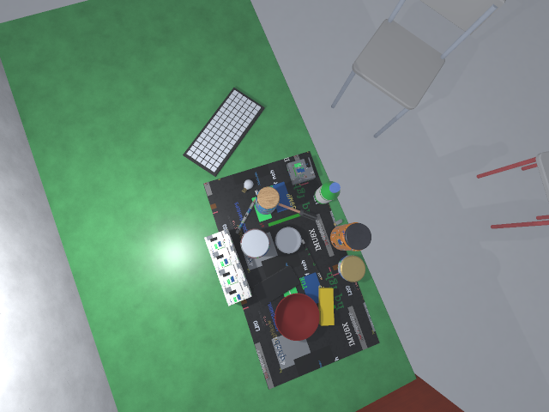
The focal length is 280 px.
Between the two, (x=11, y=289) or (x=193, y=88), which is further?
(x=193, y=88)

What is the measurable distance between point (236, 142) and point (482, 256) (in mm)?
2004

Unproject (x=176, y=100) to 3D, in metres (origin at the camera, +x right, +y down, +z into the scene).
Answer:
(-0.340, -0.364, 0.966)

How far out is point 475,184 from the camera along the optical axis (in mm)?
2063

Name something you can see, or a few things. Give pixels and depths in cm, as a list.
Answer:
- can (287, 240): 89.8 cm
- jar (255, 243): 79.0 cm
- bowl (297, 317): 89.7 cm

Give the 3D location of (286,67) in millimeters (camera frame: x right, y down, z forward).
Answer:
(92, -1020, 2053)

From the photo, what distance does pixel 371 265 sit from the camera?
1905mm

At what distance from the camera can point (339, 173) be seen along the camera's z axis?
1975mm

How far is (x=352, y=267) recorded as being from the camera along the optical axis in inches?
35.63

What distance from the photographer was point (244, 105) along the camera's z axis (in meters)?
0.97

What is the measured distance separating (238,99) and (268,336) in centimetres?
79.7

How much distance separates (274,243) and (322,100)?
4.832ft

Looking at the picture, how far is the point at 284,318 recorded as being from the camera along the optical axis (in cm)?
89.2

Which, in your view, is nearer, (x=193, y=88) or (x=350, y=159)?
(x=193, y=88)

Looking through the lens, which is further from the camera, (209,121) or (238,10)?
(238,10)

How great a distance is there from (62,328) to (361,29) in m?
2.53

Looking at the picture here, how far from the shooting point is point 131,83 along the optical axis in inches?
37.79

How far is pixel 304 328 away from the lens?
886mm
